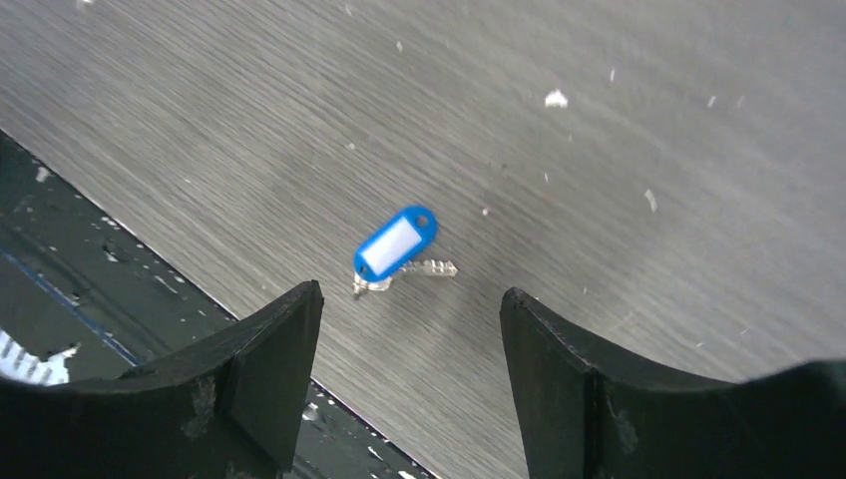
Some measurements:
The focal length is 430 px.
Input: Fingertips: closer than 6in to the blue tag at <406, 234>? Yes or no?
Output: yes
